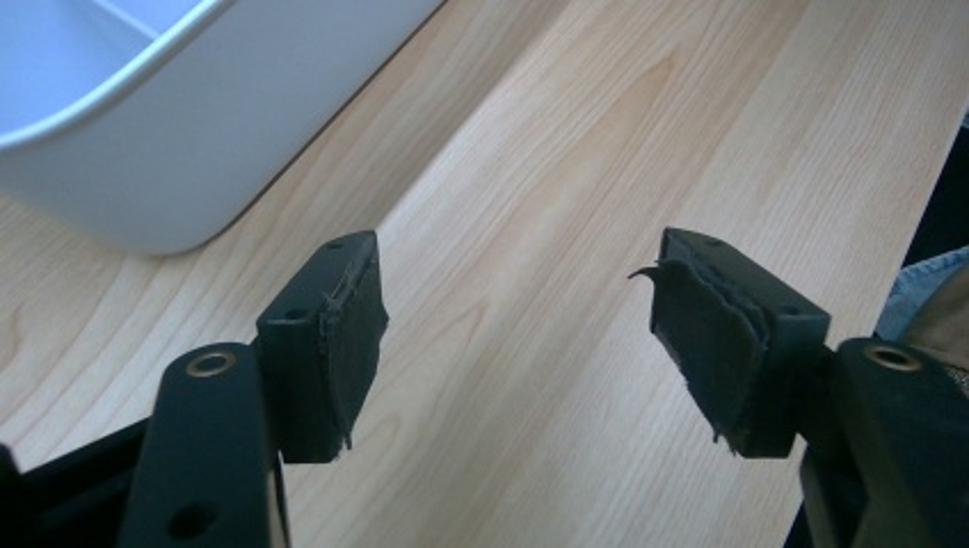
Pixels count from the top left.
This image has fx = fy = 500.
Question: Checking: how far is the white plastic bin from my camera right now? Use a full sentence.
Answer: From the look of it, the white plastic bin is 0.125 m from the camera.

